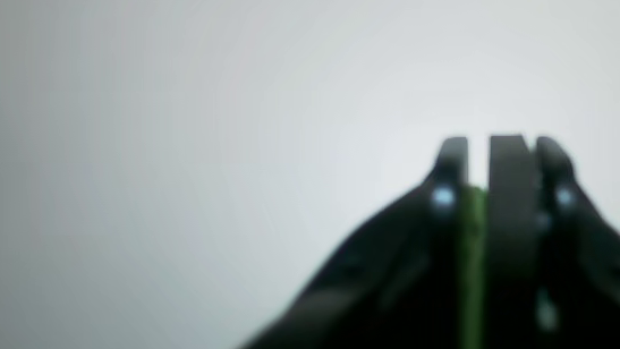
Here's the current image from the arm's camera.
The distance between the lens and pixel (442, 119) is 22.7 centimetres.
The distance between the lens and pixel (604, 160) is 20.1 centimetres.
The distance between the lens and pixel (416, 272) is 9.0 centimetres.
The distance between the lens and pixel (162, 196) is 24.3 centimetres.
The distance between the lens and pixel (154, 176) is 24.8 centimetres.
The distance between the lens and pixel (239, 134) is 24.8 centimetres.
